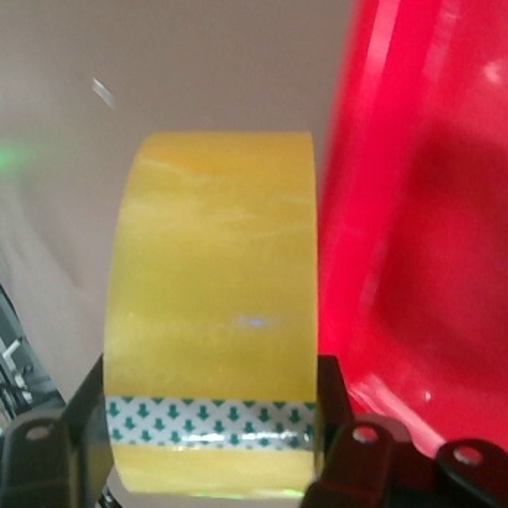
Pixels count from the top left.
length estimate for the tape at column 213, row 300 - 9 cm
